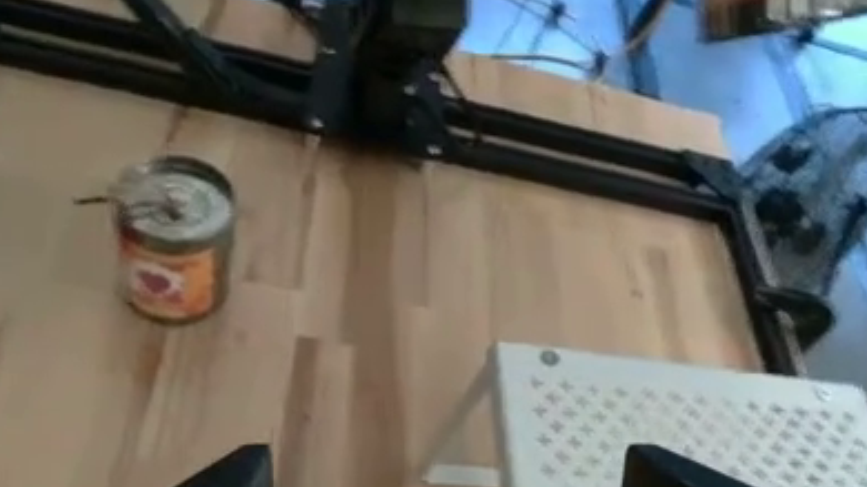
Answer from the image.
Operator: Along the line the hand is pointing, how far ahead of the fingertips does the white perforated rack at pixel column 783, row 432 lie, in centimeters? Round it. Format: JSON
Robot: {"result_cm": 25}
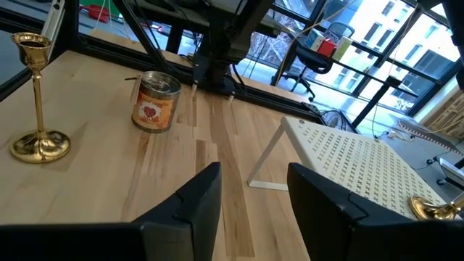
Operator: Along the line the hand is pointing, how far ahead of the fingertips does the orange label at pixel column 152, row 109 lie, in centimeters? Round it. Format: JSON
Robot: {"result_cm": 30}
